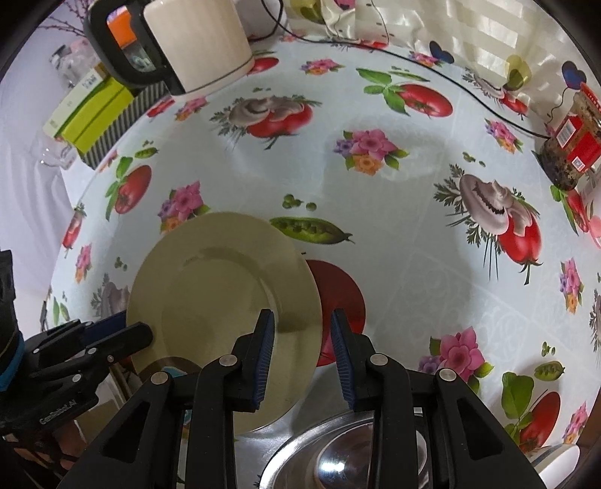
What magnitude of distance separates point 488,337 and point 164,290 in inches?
9.27

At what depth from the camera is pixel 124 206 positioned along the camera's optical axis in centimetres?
20.6

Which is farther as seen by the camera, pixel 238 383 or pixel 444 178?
pixel 444 178

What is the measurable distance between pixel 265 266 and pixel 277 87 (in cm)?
22.4

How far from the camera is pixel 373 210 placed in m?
0.153

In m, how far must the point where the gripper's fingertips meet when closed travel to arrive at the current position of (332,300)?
0.024

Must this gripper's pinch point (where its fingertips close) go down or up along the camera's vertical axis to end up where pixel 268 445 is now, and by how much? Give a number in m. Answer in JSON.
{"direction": "down", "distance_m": 0.090}

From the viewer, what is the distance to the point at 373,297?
13.6cm

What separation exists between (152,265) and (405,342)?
187 millimetres

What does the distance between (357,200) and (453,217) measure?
7.4 centimetres

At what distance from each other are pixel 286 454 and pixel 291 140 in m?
0.222

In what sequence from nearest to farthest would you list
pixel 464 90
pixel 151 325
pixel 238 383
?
pixel 238 383, pixel 151 325, pixel 464 90

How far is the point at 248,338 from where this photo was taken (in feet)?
0.312

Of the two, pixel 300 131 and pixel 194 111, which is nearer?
pixel 300 131

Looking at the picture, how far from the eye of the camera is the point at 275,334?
0.413ft

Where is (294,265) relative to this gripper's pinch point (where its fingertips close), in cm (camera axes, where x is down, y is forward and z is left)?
(-3.1, 0.3, 0.4)

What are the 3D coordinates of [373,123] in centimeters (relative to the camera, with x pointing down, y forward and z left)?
(-12.2, 18.0, -6.8)

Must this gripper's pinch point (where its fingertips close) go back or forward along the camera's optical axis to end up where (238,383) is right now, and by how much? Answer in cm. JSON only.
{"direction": "back", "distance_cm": 6.0}

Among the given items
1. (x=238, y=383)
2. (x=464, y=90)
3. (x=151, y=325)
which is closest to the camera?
(x=238, y=383)

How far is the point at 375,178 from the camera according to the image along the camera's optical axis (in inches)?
6.33

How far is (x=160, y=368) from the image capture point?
12.9 centimetres

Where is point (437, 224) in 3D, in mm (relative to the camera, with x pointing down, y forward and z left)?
(-22, 142, -98)

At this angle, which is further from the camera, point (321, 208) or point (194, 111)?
point (194, 111)

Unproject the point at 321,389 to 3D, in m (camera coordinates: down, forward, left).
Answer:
(0.081, 0.124, -0.013)

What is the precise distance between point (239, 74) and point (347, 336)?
0.344 metres

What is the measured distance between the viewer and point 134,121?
11.22 inches

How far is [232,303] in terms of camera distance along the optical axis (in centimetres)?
14.2
